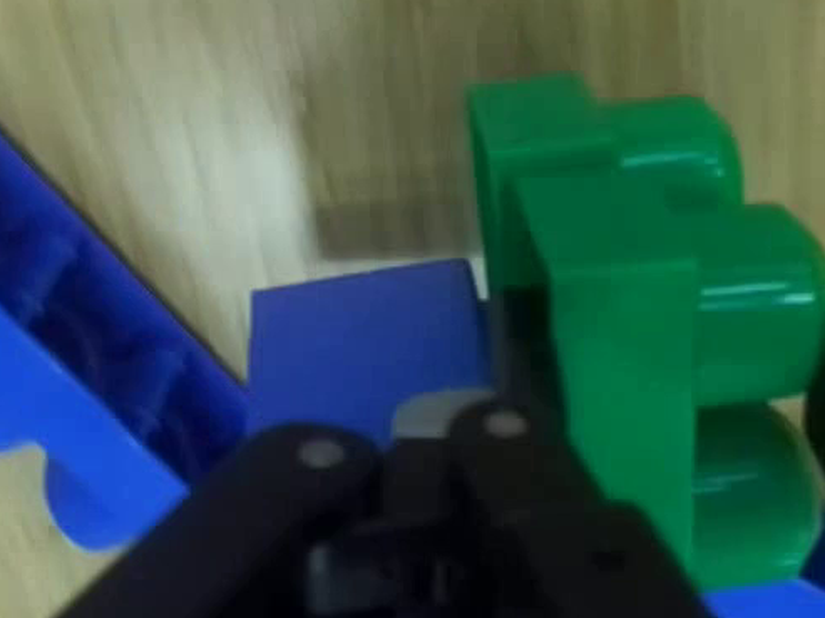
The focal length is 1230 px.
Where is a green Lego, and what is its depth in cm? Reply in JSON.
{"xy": [681, 278], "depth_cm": 14.8}
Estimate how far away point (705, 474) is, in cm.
16.8
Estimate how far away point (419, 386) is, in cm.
17.2
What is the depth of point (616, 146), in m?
0.172
